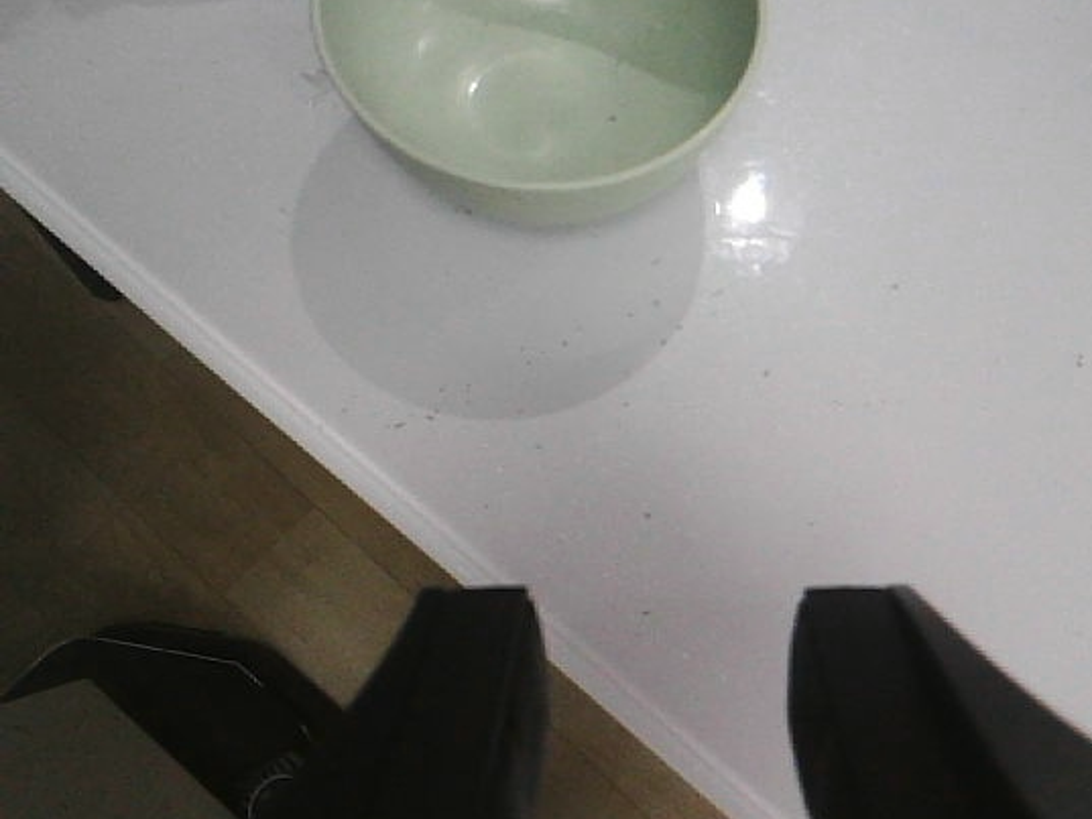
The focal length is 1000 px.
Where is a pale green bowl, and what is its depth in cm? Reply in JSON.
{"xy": [554, 72], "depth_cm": 35.6}
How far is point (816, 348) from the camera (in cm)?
33.2
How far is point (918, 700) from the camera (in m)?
0.09
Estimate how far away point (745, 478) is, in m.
0.31
